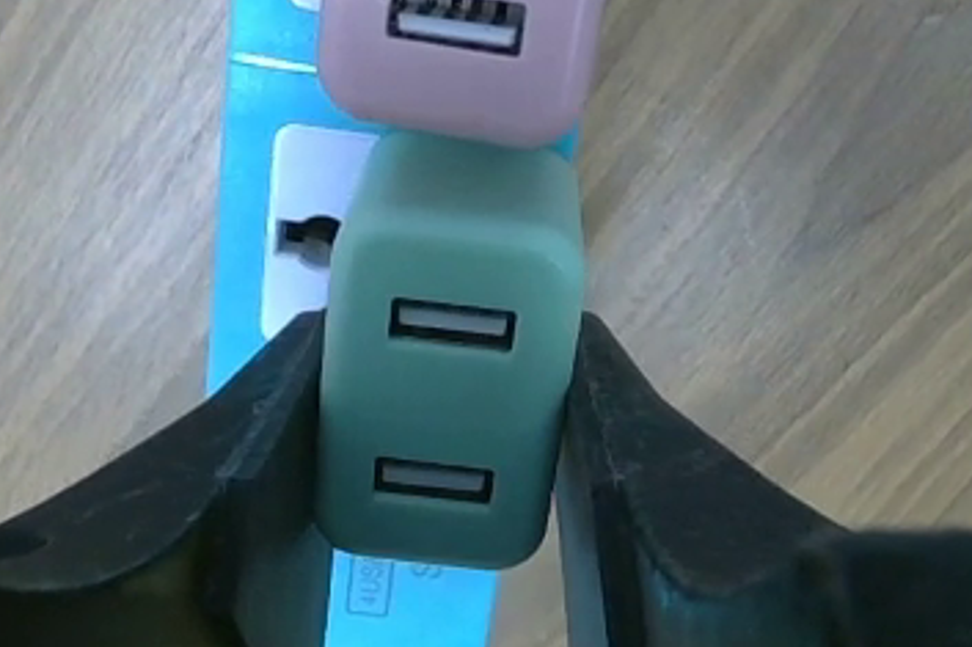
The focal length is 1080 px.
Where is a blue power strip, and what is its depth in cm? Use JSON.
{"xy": [408, 623], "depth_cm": 16.6}
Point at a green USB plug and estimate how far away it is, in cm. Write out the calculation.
Pixel: (458, 257)
Edge pixels: (325, 335), (571, 366)
Size in the image = √((571 − 325)² + (366 − 335)²) = 248 px
Actual size ≈ 2.5 cm
Depth = focal length × actual size ÷ size in the image = 1080 × 2.5 ÷ 248 = 10.9 cm
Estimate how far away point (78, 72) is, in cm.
17.6
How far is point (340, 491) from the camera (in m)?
0.113
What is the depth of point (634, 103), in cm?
17.8
